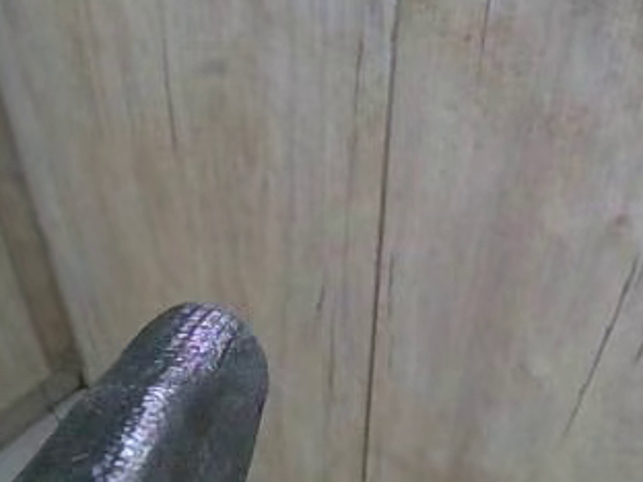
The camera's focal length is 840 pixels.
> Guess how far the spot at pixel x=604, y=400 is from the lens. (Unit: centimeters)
approximately 45.9 cm
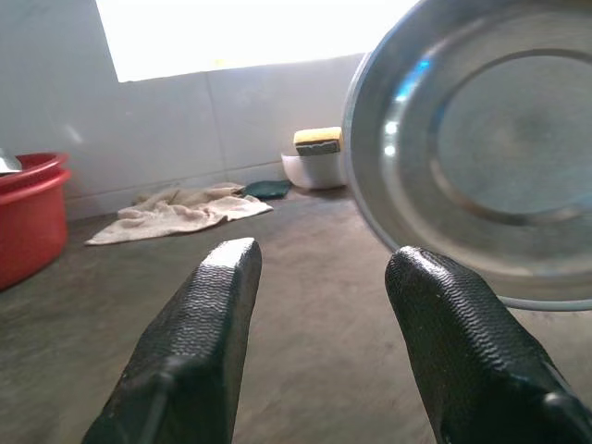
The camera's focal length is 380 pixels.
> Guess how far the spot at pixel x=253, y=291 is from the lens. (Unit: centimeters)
approximately 9.0 cm
